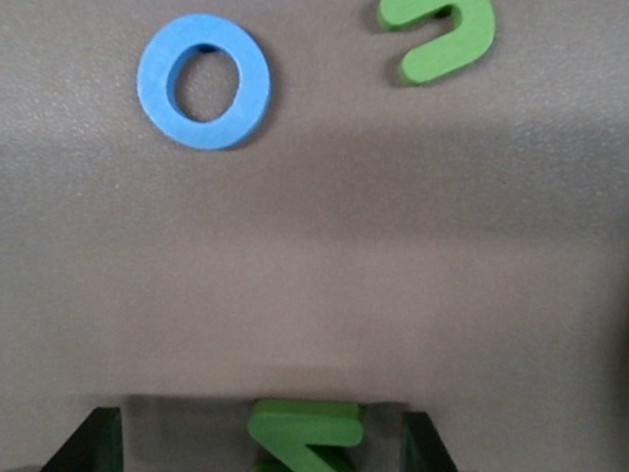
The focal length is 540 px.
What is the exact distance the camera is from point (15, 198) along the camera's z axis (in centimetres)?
14.2

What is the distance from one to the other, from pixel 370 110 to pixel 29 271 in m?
0.104

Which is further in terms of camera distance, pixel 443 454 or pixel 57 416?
pixel 57 416

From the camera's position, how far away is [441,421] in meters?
0.153

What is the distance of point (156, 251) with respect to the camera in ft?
0.474

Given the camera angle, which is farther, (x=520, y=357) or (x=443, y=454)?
(x=520, y=357)

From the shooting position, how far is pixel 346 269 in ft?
0.476

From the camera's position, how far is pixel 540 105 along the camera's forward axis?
0.450 ft

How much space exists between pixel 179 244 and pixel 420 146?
0.227 feet

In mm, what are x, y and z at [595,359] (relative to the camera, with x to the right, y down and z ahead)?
(77, 34, 149)

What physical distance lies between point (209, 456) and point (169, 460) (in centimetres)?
1.2

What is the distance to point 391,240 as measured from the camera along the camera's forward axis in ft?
0.471

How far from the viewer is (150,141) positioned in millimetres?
139

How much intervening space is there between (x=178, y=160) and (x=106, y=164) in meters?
0.019

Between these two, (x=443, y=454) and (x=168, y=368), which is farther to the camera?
(x=168, y=368)

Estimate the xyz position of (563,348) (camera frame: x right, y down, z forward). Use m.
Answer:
(0.068, 0.031, 0.148)

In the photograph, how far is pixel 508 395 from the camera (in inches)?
5.94

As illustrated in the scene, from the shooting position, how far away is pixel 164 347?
149 millimetres

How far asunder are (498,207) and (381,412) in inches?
2.58

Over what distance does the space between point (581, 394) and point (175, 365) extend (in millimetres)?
114

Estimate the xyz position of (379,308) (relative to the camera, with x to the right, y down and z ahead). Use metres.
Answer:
(0.018, 0.020, 0.147)
